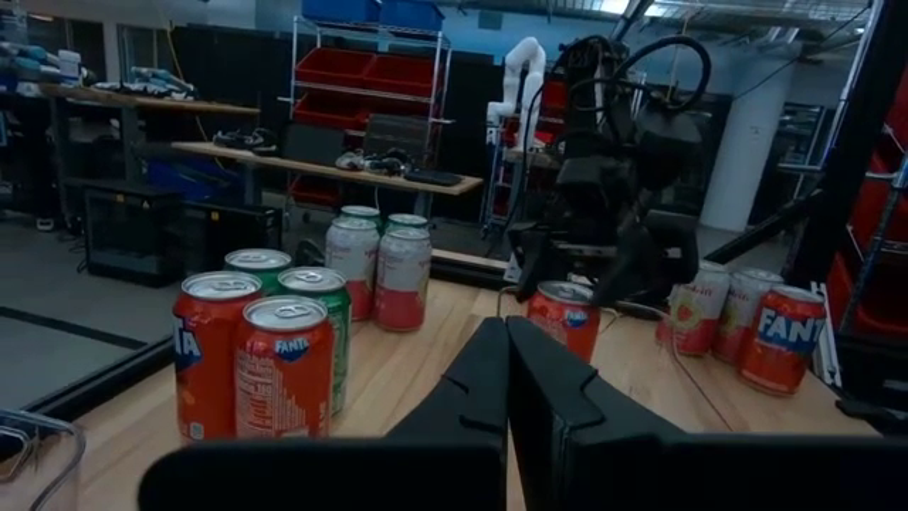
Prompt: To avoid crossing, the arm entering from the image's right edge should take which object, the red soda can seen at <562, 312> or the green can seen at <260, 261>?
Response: The red soda can.

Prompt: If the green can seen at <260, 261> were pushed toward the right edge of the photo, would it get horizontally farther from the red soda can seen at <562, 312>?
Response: No.

